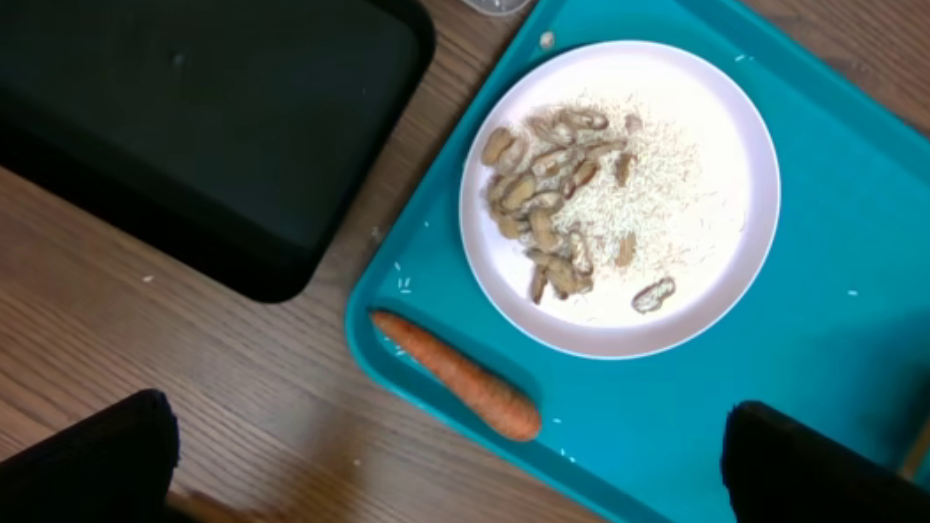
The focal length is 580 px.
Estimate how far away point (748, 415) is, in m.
0.090
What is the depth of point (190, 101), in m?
0.338
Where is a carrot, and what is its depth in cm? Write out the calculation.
Position in the image: (495, 401)
Edge pixels: (389, 312), (536, 434)
Size in pixels = √((536 − 389)² + (434 − 312)²) = 191 px
Actual size ≈ 11.9 cm
Distance from the camera = focal length × actual size / size in pixels = 580 × 11.9 / 191 = 36.1 cm
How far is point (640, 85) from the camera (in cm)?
33.5
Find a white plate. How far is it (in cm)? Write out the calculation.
Position in the image: (652, 70)
Edge pixels: (461, 199), (778, 199)
Size in pixels = 778 − 461 = 317 px
Actual size ≈ 18.7 cm
Distance from the camera = focal length × actual size / size in pixels = 580 × 18.7 / 317 = 34.2 cm
